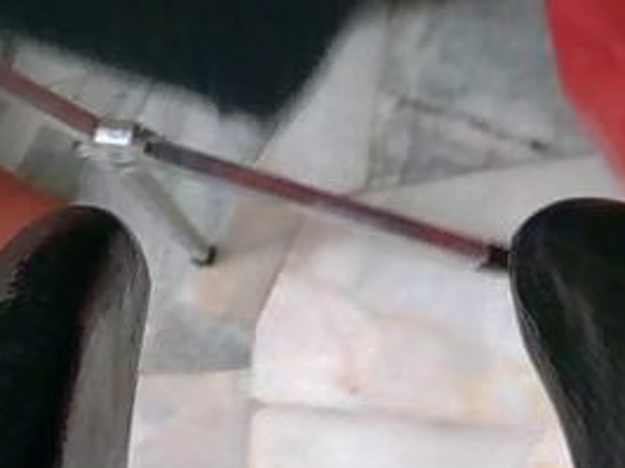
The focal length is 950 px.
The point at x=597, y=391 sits 77 mm from the camera.
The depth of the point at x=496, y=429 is 807 mm.
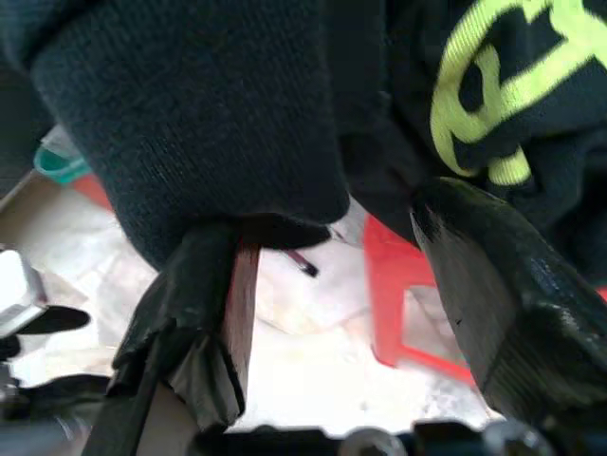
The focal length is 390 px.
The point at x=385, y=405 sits 680 mm from the camera.
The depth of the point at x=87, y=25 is 63 mm.
